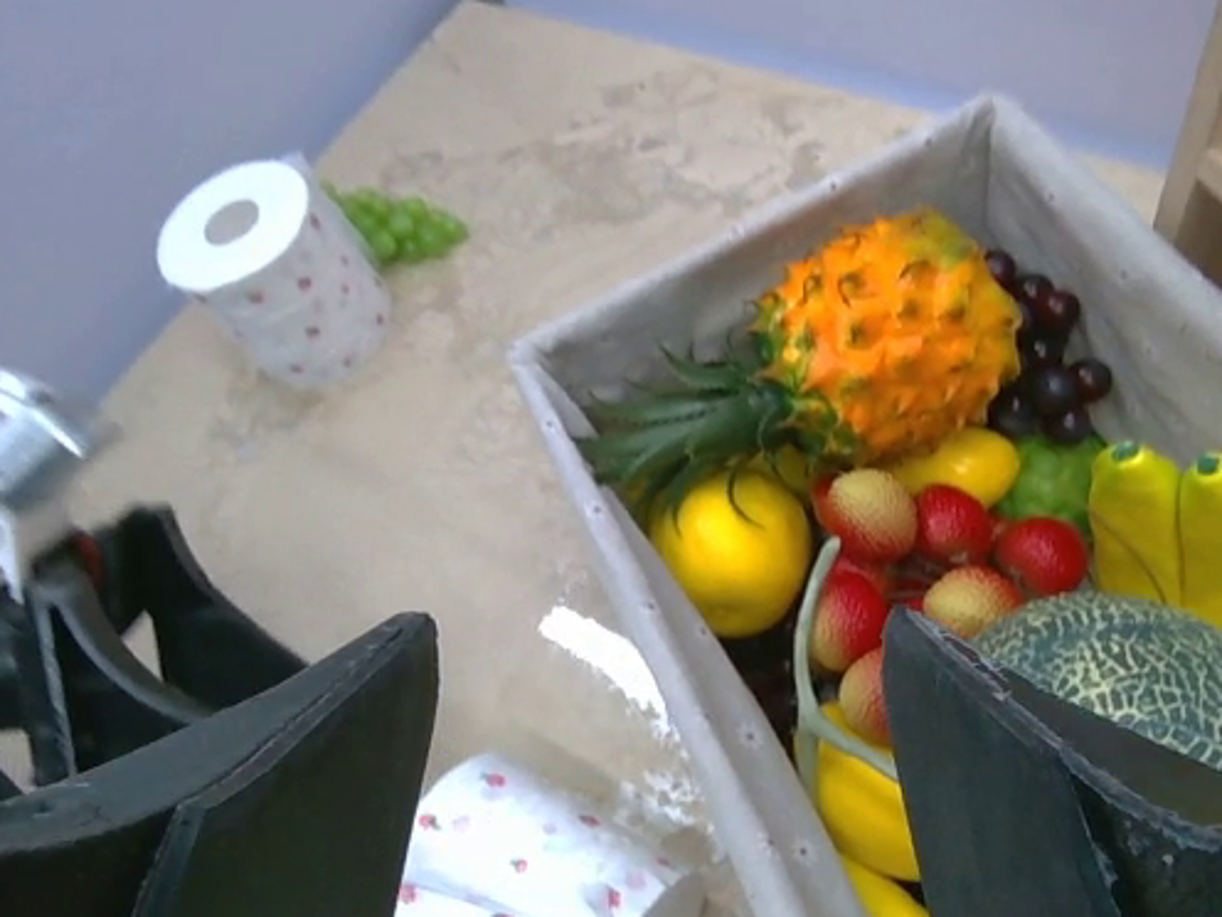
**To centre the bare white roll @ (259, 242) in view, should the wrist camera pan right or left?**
Left.

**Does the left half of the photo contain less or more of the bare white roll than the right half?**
More.

